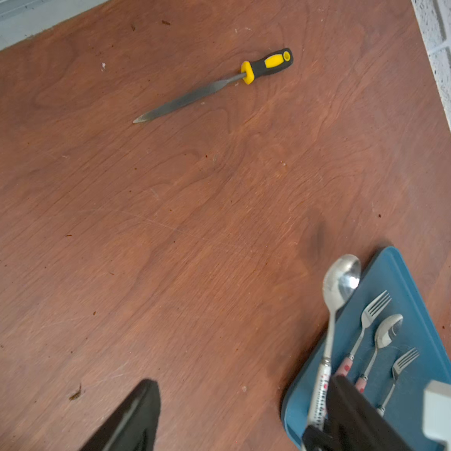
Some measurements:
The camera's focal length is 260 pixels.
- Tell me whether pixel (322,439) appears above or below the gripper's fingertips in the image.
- below
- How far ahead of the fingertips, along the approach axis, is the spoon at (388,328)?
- 201 mm
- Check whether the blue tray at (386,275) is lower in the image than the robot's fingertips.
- no
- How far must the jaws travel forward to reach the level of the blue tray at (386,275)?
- 252 mm
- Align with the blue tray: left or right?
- right
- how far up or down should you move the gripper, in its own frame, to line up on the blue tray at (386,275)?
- down 132 mm
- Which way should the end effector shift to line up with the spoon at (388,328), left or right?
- right
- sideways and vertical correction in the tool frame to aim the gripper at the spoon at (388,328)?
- right 195 mm, then down 178 mm
